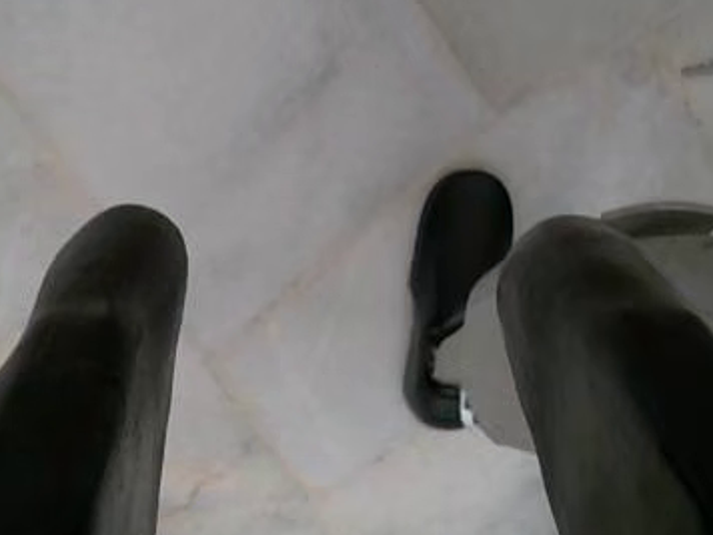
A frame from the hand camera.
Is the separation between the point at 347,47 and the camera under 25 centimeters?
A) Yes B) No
B
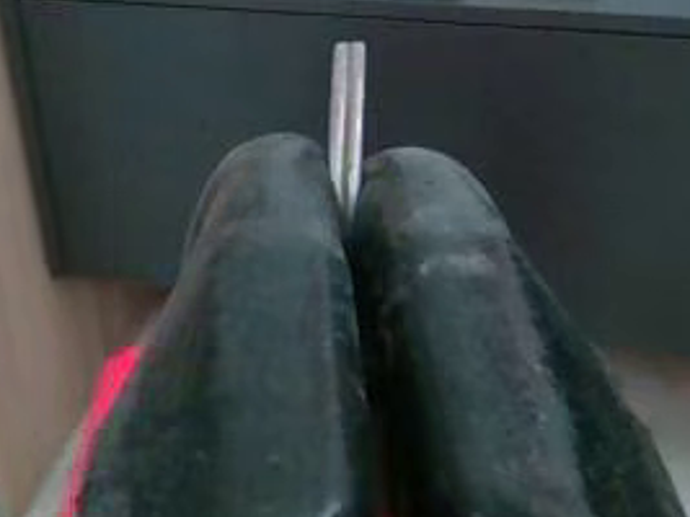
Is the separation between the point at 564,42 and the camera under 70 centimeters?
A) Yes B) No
B
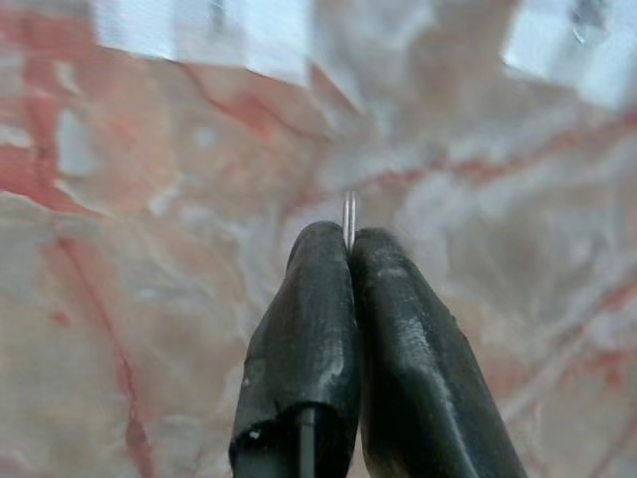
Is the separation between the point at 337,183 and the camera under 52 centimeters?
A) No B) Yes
B
